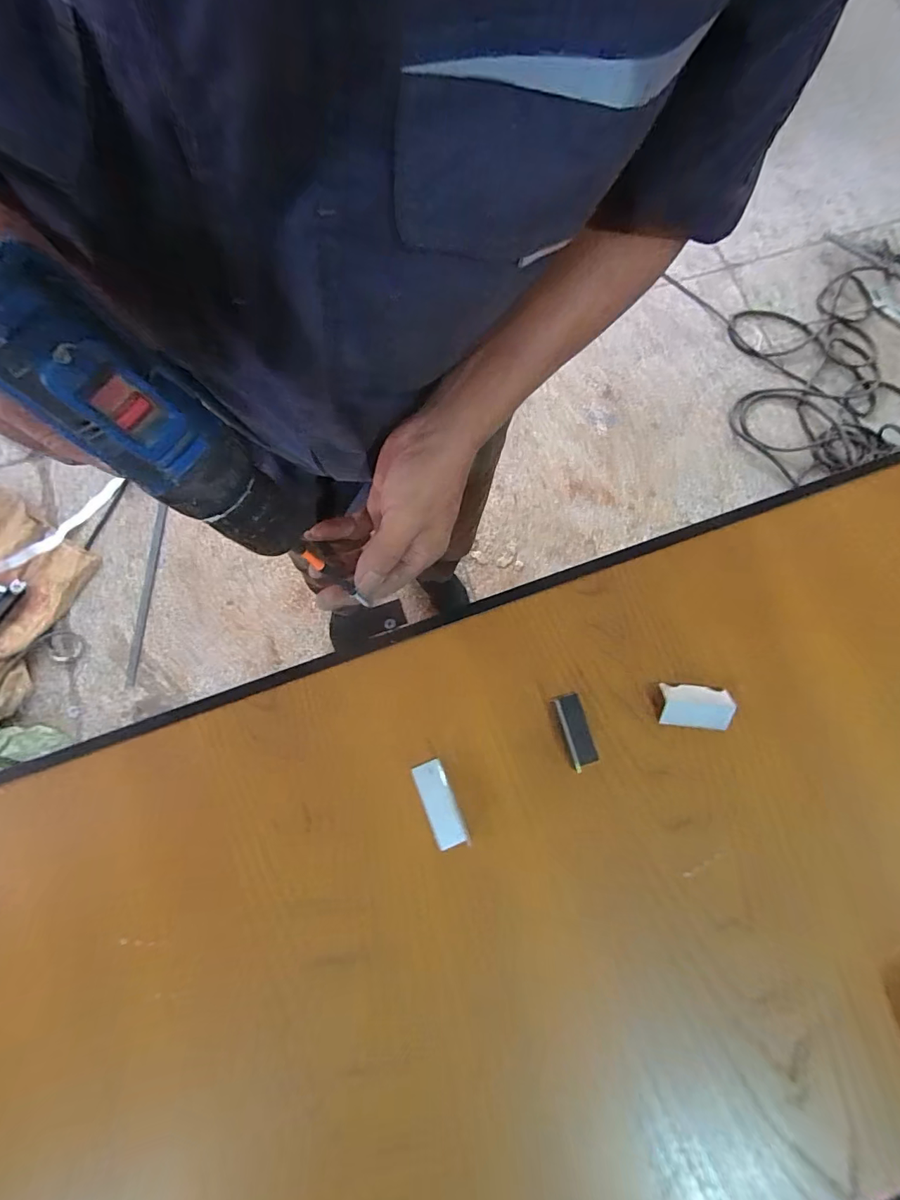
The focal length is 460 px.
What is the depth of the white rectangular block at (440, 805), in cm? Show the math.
Opposite edges: (423, 762), (455, 847)
True span ~ 5.9 cm
Apparent span = sqrt((455 - 423)**2 + (847 - 762)**2) = 91 px
Depth = focal length * true span / apparent span = 460 * 5.9 / 91 = 29.8 cm
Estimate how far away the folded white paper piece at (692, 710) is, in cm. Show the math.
Opposite edges: (662, 703), (736, 710)
True span ~ 5.0 cm
Apparent span = sqrt((736 - 662)**2 + (710 - 703)**2) = 74 px
Depth = focal length * true span / apparent span = 460 * 5.0 / 74 = 31.1 cm
